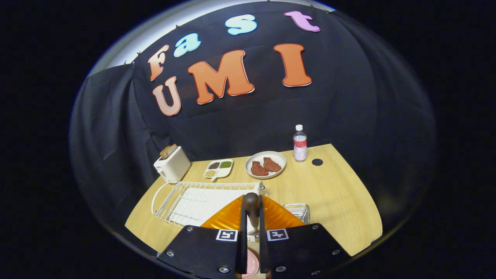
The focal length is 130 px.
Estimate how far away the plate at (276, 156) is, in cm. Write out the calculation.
True size ≈ 19.3 cm
Edges: (245, 165), (285, 165)
Size in the image = 285 − 245 = 40 px
Distance from the camera = focal length × true size ÷ size in the image = 130 × 19.3 ÷ 40 = 62.7 cm
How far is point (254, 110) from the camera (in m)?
0.643
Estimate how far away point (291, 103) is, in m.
0.594
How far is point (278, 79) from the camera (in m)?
0.540
